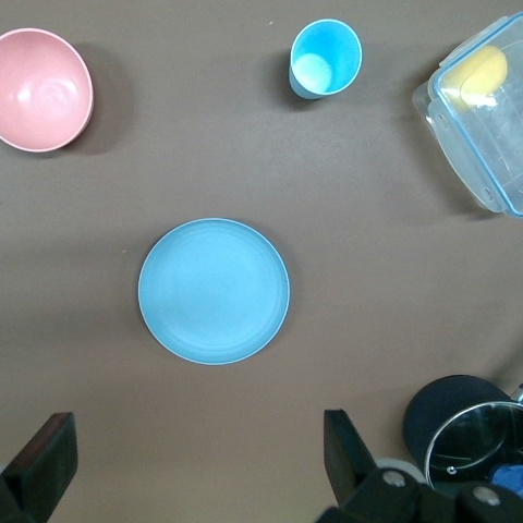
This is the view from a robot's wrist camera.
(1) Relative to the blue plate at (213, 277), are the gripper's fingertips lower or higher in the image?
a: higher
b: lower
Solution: b: lower
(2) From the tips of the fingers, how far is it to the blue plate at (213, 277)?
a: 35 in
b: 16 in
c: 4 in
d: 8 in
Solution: b: 16 in
